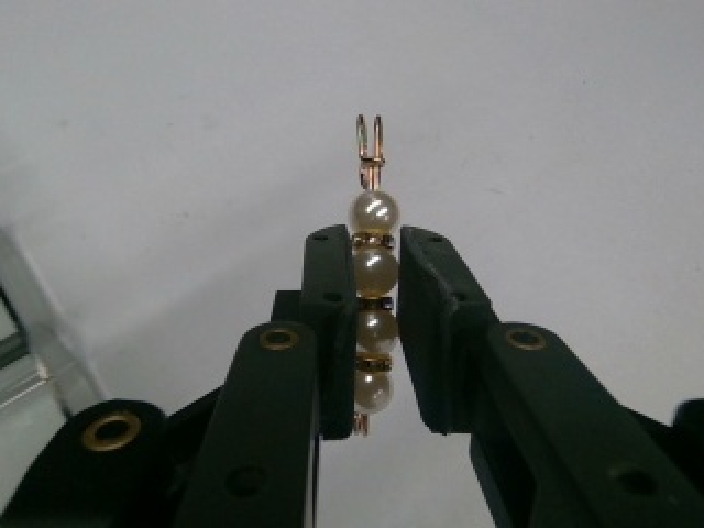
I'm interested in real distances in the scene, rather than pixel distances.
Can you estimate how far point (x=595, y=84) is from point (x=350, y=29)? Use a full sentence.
A straight line from point (x=350, y=29) to point (x=595, y=84) would be 0.140 metres long.
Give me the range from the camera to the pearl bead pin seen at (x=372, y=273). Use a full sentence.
The pearl bead pin seen at (x=372, y=273) is at a depth of 0.105 metres.
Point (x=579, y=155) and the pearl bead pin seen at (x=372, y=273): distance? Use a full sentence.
The actual distance between point (x=579, y=155) and the pearl bead pin seen at (x=372, y=273) is close to 0.189 metres.
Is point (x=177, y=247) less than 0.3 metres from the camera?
yep
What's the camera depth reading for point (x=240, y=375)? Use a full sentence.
Point (x=240, y=375) has a depth from the camera of 0.066 metres.
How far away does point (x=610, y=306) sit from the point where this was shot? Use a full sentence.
The scene depth at point (x=610, y=306) is 0.214 metres.
